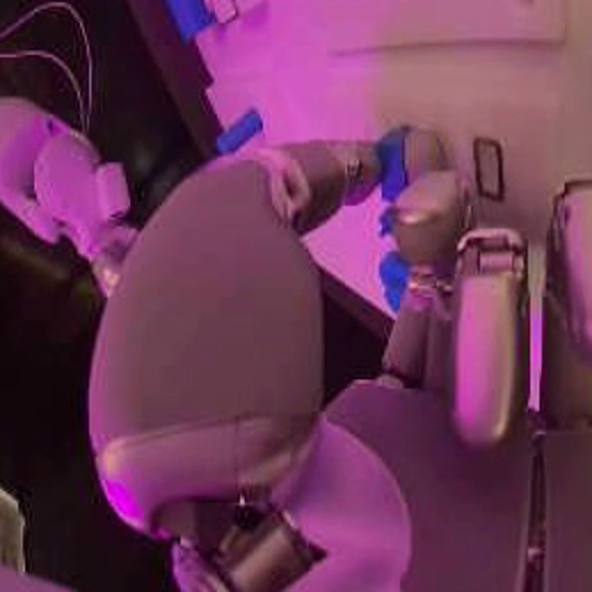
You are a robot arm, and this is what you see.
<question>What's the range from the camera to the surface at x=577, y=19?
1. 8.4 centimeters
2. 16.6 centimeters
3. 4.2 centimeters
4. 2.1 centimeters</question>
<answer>3. 4.2 centimeters</answer>
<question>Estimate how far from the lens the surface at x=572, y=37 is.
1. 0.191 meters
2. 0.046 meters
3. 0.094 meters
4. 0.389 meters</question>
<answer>2. 0.046 meters</answer>
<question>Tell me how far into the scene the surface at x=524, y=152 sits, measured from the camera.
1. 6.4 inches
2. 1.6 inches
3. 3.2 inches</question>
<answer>3. 3.2 inches</answer>
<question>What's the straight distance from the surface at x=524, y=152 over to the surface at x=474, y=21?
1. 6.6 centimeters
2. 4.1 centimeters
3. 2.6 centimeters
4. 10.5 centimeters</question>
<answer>2. 4.1 centimeters</answer>
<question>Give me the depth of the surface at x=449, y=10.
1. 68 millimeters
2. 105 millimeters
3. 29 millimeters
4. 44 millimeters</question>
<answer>1. 68 millimeters</answer>
